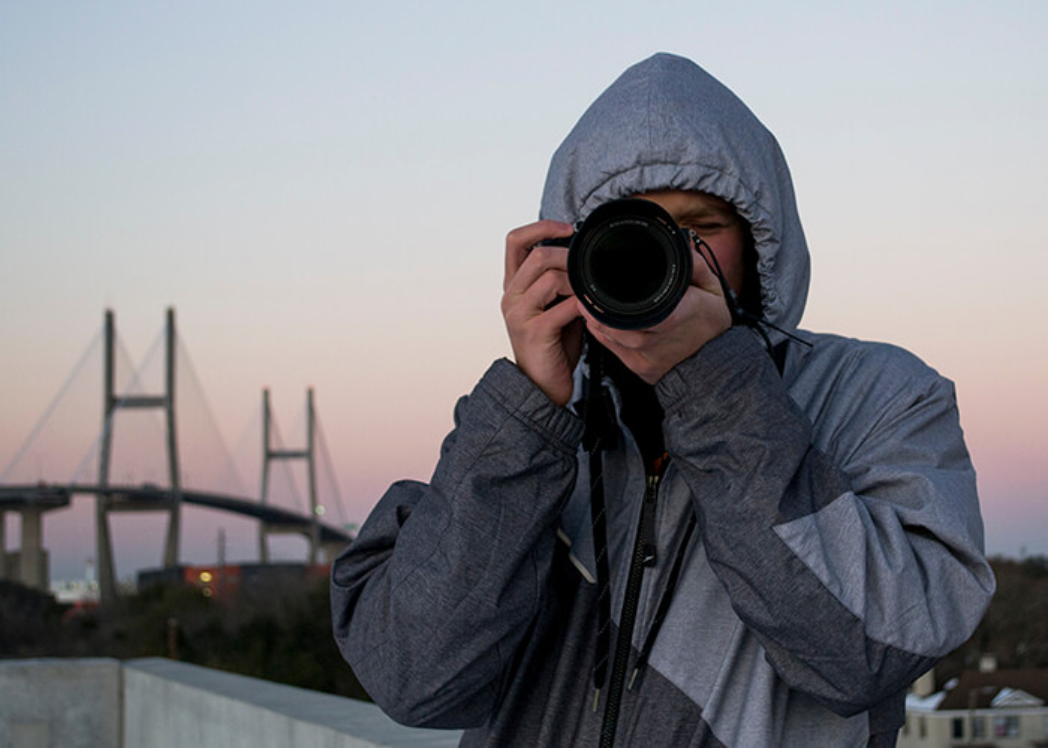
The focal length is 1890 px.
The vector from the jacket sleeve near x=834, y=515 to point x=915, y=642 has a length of 0.10 metres.
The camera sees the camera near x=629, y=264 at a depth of 1.27 metres.
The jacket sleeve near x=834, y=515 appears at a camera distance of 1.26 metres.
